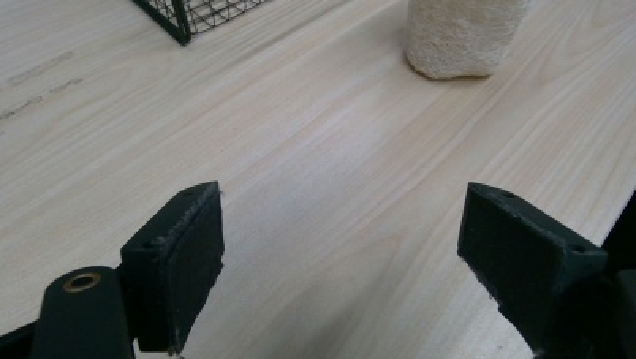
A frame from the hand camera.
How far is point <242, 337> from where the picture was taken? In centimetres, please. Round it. 14 cm.
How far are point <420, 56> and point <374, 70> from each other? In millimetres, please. About 29 mm, straight-line.
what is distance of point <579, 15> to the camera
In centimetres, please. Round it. Its depth is about 26 cm.
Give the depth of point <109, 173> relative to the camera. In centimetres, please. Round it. Around 17 cm.
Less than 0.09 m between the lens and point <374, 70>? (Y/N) N
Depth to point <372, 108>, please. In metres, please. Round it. I'd estimate 0.20 m.
